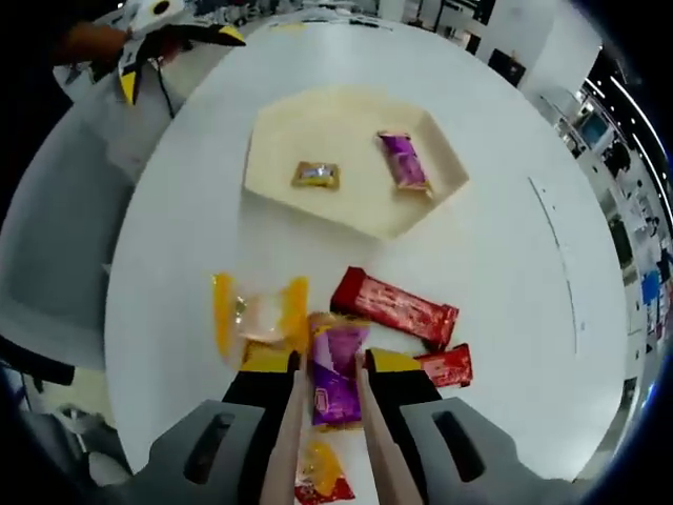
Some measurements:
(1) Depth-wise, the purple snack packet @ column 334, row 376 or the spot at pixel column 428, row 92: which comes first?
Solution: The purple snack packet @ column 334, row 376.
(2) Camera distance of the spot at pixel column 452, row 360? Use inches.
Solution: 5.2 in.
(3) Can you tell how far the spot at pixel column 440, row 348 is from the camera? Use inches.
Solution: 5.7 in.
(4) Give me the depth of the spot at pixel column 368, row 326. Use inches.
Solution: 5.5 in.
